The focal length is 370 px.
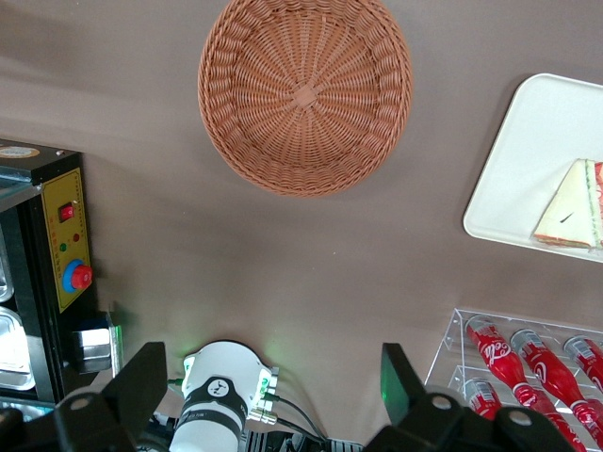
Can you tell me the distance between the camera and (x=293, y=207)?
0.627 meters

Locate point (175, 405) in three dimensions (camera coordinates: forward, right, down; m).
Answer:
(0.846, -0.299, 0.406)

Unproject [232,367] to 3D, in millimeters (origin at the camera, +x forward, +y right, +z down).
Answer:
(703, -138, 264)

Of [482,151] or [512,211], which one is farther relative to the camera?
[512,211]

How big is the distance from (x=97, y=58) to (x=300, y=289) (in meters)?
0.500

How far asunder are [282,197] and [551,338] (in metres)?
0.600

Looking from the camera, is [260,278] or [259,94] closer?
[259,94]

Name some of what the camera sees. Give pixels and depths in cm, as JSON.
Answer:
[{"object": "tray", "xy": [537, 151], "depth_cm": 57.0}, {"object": "sandwich", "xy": [569, 208], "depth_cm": 58.0}]

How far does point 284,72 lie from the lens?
1.736ft

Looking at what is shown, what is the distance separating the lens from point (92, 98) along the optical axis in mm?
563

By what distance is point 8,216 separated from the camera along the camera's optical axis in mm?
499

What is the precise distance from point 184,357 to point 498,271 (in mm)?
655

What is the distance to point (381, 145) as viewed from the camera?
0.534m

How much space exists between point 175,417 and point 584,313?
905 millimetres

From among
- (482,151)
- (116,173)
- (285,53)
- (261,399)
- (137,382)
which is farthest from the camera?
(261,399)

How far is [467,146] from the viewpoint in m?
0.573

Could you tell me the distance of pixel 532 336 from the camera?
0.701 metres

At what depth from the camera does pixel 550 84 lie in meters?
0.529
